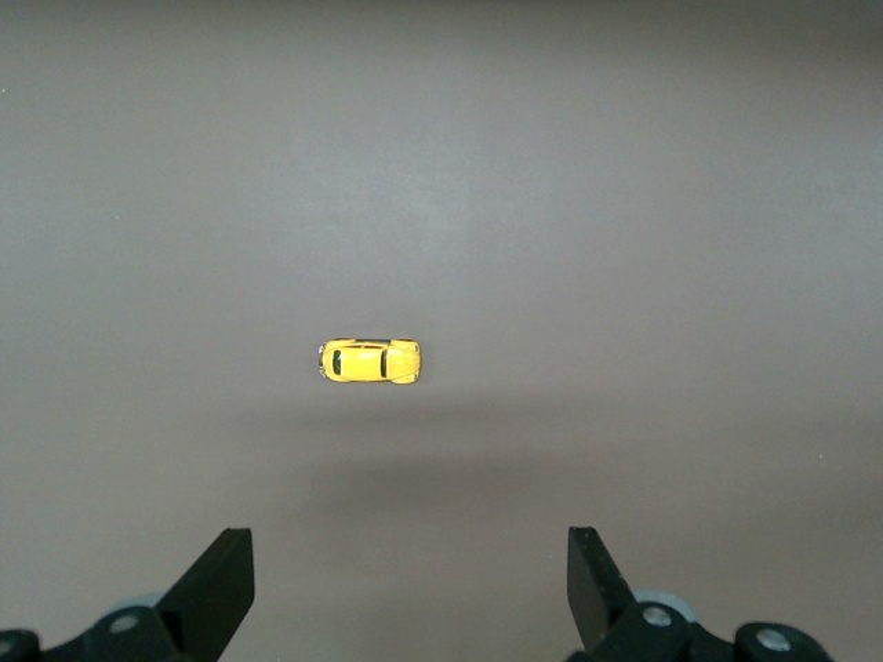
how far is the hand from the yellow beetle car at column 348, row 359 at the finger tips
Measure in inches. Round it. Tell me briefly.
Around 16 in, I'd say.
